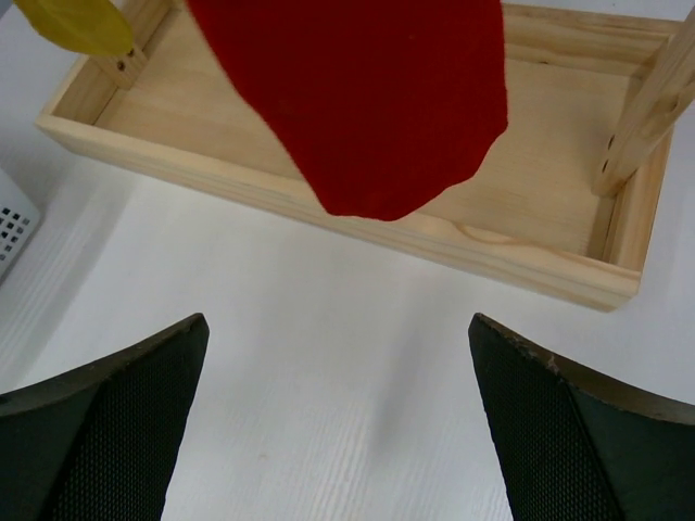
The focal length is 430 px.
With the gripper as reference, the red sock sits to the right.
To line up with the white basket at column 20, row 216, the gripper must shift left.
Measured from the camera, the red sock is 11.5 cm away.
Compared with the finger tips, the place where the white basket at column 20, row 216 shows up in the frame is higher.
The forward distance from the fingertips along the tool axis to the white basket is 22.8 cm.
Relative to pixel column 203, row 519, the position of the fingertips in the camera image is higher.
